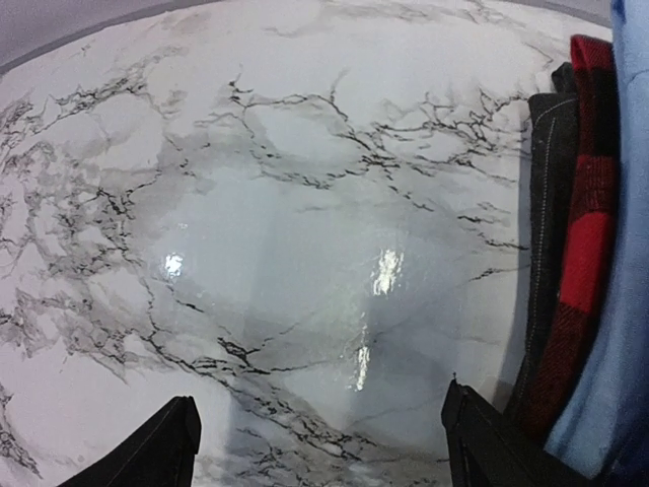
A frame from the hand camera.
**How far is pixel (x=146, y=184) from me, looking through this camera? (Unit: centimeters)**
It's roughly 15.7cm from the lens.

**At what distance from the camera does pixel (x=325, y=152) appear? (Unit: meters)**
0.140m.

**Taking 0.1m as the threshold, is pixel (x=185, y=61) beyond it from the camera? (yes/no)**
Yes

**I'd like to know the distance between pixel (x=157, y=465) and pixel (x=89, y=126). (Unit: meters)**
About 0.199m.

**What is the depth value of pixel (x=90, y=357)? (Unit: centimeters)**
Maybe 14.5cm.

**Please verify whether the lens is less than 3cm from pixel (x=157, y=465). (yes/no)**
No

